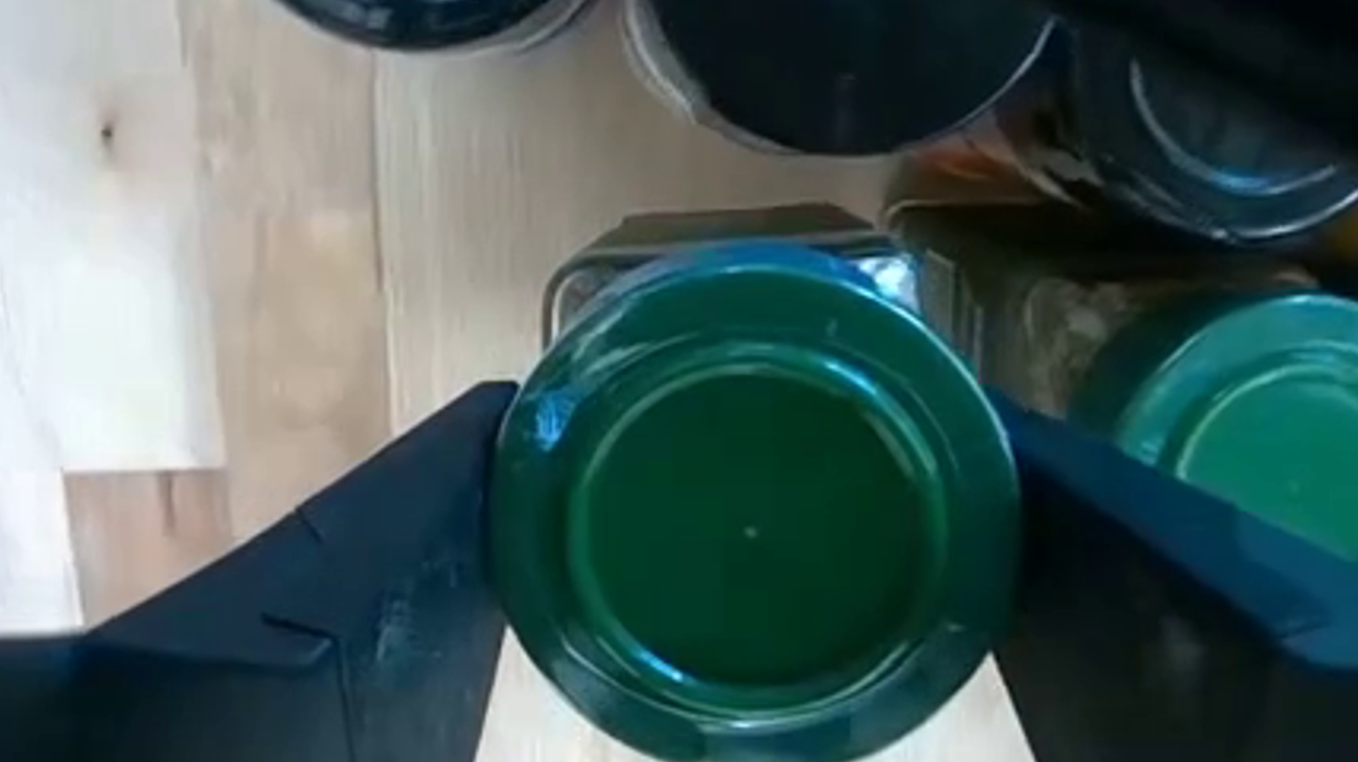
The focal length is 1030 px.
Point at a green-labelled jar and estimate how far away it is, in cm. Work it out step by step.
Pixel: (753, 496)
Endpoints: (564, 330), (937, 702)
Apparent size = √((937 − 564)² + (702 − 330)²) = 527 px
Actual size ≈ 4.4 cm
Depth = focal length × actual size ÷ apparent size = 1030 × 4.4 ÷ 527 = 8.6 cm
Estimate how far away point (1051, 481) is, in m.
0.081
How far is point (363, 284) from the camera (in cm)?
26.5
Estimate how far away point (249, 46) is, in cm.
25.4
